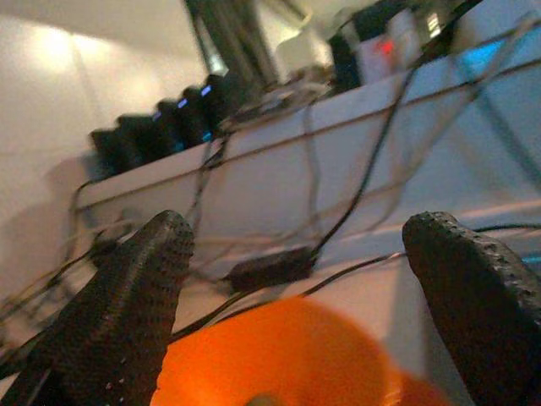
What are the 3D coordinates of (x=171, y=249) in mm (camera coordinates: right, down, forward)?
(-25, 11, 86)

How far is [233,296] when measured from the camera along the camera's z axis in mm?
521

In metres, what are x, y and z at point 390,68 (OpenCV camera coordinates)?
(0.162, -0.186, 0.459)

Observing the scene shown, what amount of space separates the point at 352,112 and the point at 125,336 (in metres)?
0.437

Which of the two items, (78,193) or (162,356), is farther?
(78,193)

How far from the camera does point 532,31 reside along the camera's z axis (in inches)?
13.90

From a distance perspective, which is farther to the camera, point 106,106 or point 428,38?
point 106,106

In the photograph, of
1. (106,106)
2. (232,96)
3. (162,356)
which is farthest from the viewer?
(106,106)

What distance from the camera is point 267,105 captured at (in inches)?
18.05

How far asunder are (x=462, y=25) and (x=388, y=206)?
23.2 centimetres

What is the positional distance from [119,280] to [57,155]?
80.4cm

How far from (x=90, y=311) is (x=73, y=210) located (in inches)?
30.44

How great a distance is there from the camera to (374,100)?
0.434m

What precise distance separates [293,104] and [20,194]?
560 millimetres

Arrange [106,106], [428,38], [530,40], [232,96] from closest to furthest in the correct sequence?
[530,40], [428,38], [232,96], [106,106]

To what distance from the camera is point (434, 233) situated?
3.41 inches

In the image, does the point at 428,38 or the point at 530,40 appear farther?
the point at 428,38

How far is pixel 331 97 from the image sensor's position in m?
0.460

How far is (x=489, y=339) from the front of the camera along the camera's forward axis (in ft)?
0.211

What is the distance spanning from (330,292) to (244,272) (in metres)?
0.144

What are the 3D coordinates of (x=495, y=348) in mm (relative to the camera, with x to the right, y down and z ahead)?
(42, 26, 63)

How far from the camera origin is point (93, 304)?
2.43 inches

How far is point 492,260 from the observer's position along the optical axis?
0.066 metres
